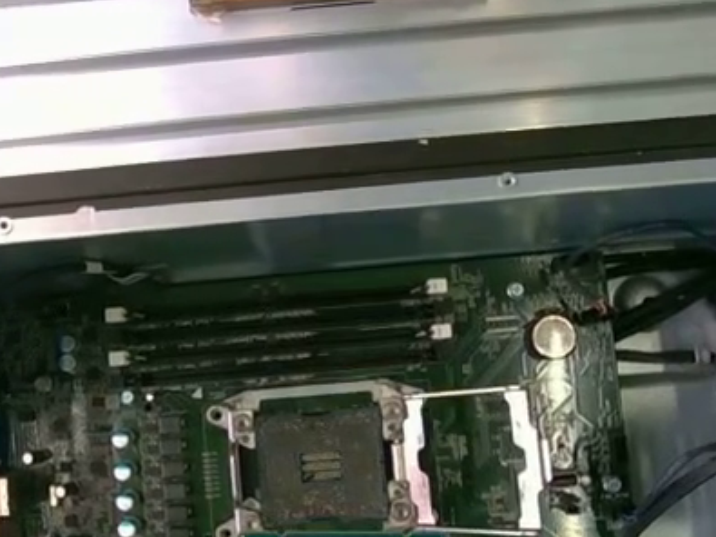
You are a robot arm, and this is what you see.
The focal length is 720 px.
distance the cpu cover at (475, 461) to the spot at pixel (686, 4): 10.2 inches
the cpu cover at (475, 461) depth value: 13.2 inches
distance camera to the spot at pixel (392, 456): 12.8 inches
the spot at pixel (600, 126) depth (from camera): 8.1 inches
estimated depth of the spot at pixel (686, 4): 15.7 inches
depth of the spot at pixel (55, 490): 12.2 inches
